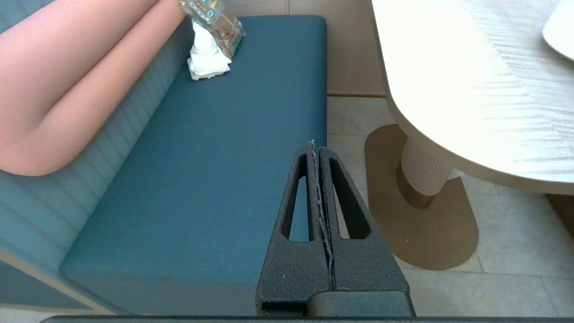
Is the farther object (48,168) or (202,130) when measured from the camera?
(202,130)

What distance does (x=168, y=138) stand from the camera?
76.5cm

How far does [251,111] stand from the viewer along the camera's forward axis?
32.57 inches

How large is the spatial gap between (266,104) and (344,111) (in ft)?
2.59

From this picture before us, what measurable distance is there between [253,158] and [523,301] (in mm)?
966

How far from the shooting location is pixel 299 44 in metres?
1.08

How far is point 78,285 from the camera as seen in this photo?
0.60 meters

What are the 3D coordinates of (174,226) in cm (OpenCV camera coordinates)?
(-22.6, 12.1, 58.9)

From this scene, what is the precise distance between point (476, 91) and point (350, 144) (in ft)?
3.20

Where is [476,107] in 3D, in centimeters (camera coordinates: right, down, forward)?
(24.7, -7.7, 37.6)

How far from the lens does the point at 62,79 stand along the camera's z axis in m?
0.52

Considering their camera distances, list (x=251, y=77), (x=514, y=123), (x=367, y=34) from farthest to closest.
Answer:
(x=367, y=34)
(x=251, y=77)
(x=514, y=123)

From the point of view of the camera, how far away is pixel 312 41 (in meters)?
1.09

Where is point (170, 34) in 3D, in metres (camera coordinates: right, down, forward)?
(-0.341, -0.389, 0.854)

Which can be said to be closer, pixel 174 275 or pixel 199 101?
pixel 174 275

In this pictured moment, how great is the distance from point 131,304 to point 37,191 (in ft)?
1.07

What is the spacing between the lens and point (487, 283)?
95.3 centimetres

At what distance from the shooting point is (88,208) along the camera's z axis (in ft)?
2.04

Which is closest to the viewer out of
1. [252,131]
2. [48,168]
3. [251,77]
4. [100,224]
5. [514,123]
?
[514,123]

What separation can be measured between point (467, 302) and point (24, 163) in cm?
117.9

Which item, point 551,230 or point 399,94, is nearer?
point 399,94

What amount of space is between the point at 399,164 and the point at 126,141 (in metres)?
0.97

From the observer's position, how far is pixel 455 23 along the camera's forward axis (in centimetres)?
54.3
